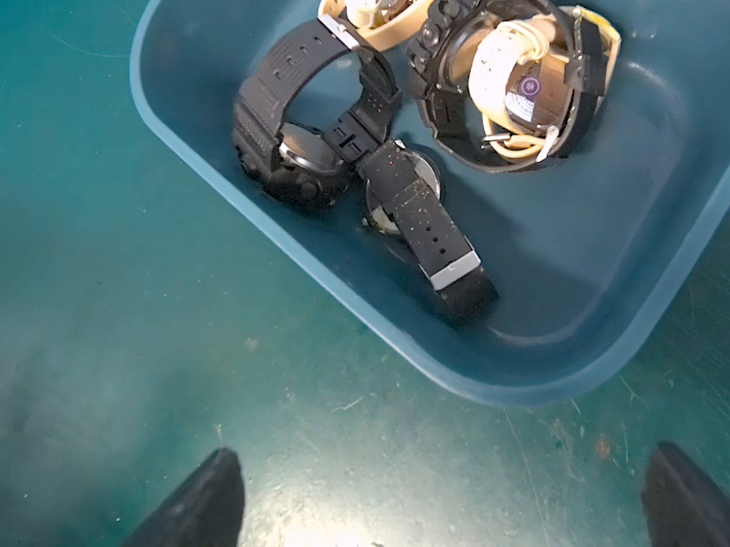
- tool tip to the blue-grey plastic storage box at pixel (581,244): 14.3cm
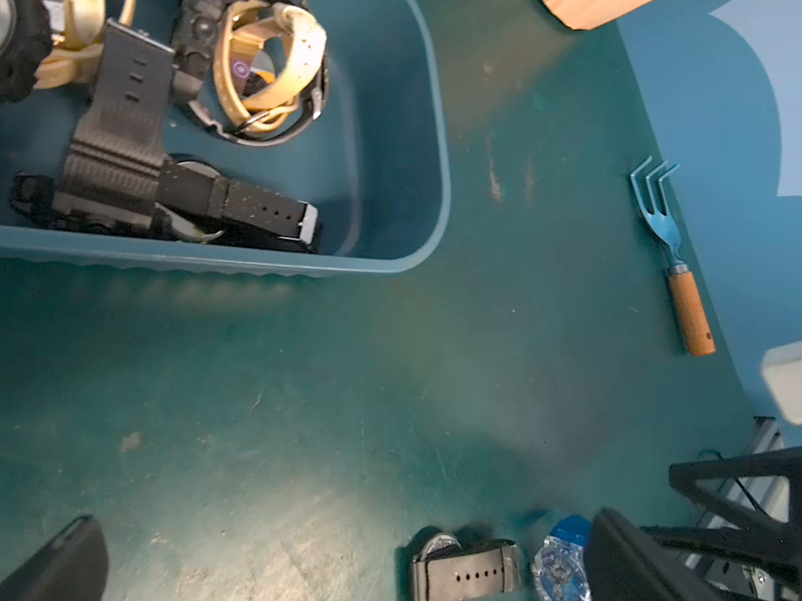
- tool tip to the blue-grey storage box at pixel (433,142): 18.5cm
